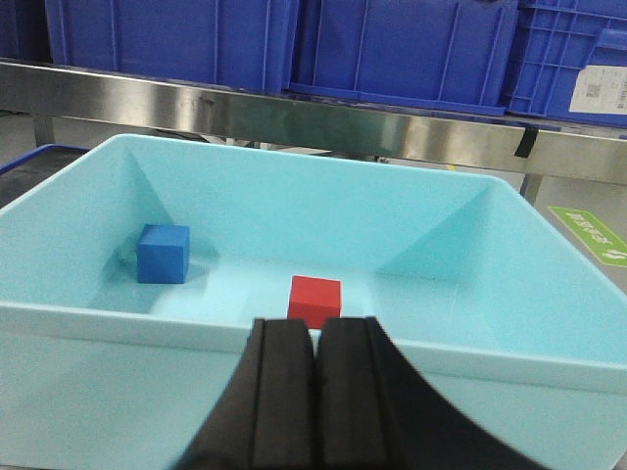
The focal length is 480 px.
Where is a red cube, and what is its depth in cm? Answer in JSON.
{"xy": [315, 298], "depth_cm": 31.6}
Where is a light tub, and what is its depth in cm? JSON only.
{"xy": [97, 318], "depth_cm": 18.0}
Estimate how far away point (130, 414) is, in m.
0.206
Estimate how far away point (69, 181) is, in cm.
30.8
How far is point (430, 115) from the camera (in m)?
0.631
